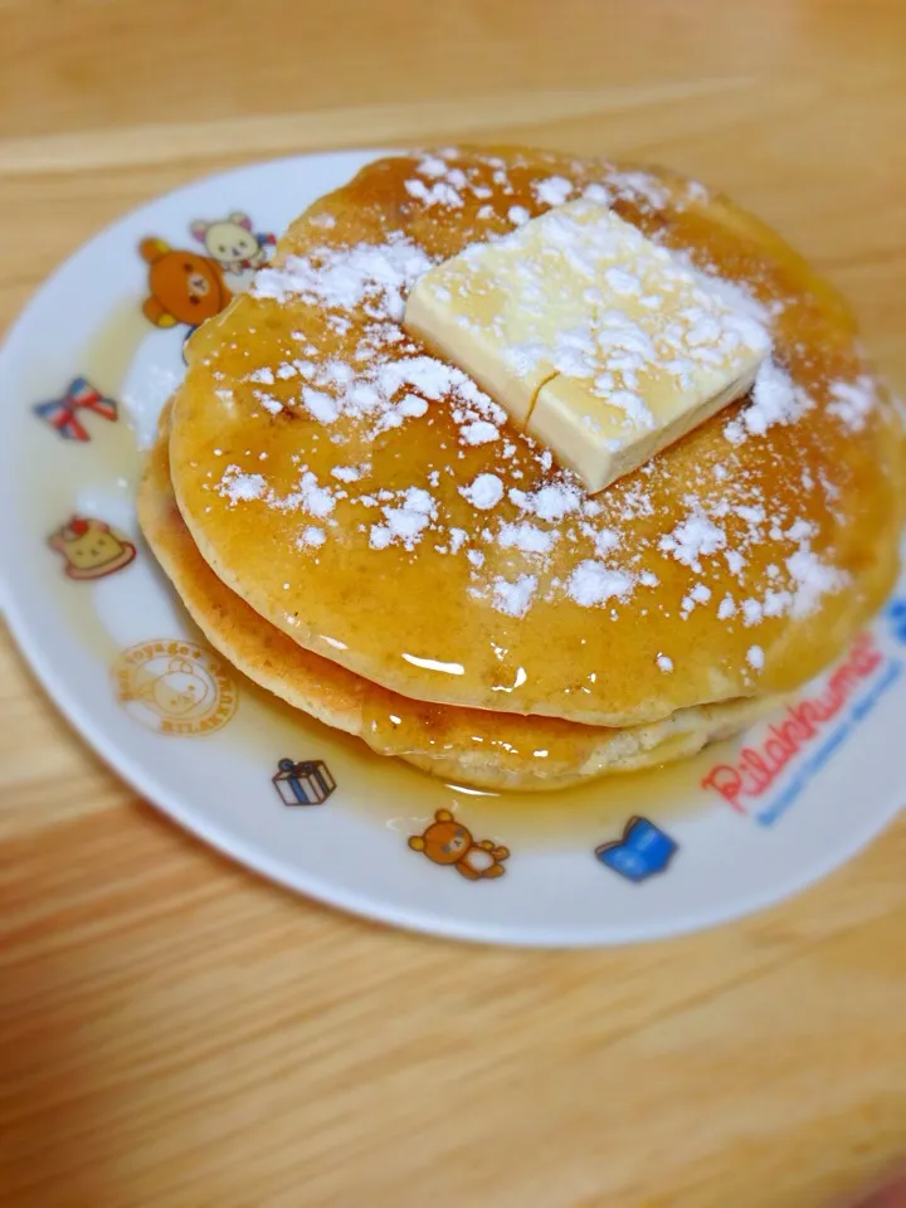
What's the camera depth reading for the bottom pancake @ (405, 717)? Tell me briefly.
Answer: Roughly 25.8cm from the viewpoint.
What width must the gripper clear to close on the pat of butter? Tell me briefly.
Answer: The pat of butter: about 4.1cm.
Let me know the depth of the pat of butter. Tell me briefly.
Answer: Approximately 27.0cm.
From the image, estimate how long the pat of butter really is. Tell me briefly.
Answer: It comes to about 5.9cm.
